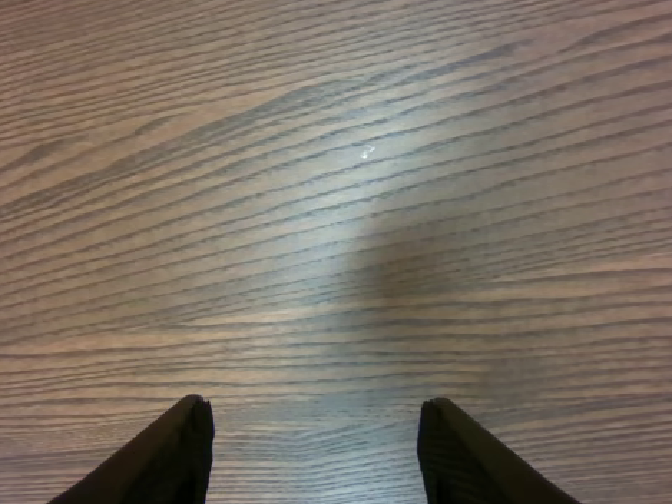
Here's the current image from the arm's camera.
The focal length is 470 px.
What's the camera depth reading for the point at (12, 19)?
It's about 264 mm away.
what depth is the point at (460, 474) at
73 mm.
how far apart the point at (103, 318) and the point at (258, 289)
Looks like 100 mm.
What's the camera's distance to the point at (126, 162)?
The camera is 266 mm from the point at (126, 162).
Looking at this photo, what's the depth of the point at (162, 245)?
269 mm.
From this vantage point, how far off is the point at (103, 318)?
Around 277 mm.
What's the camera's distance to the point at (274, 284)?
I'd say 264 mm.
